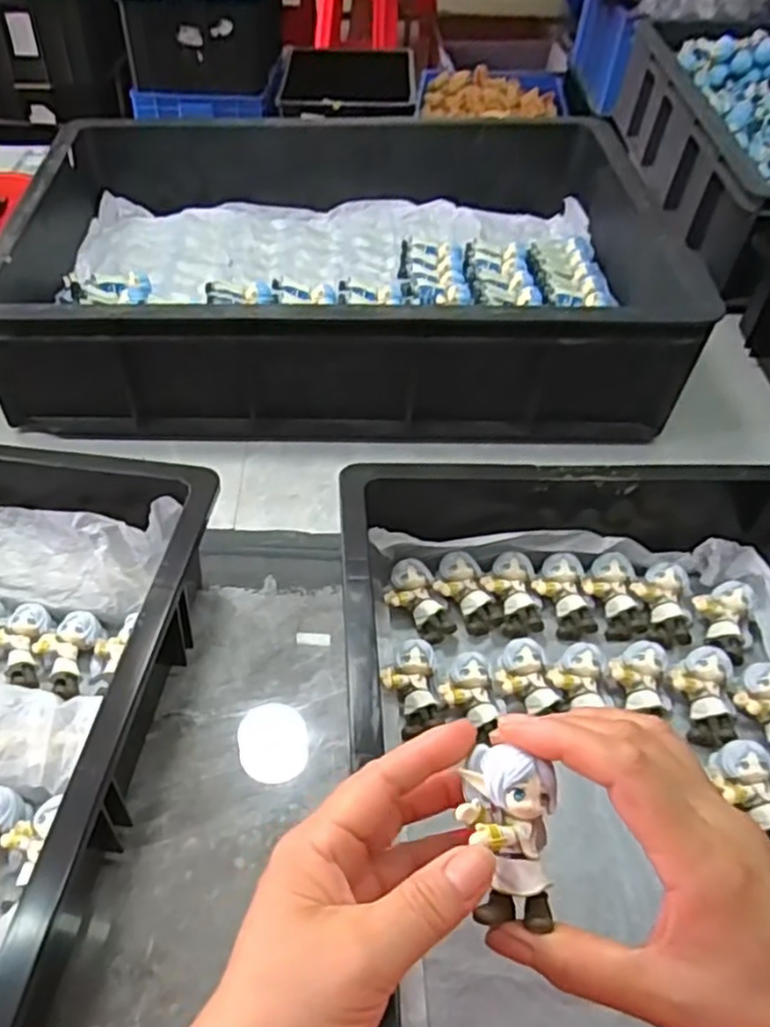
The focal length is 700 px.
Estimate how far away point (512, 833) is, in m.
0.240
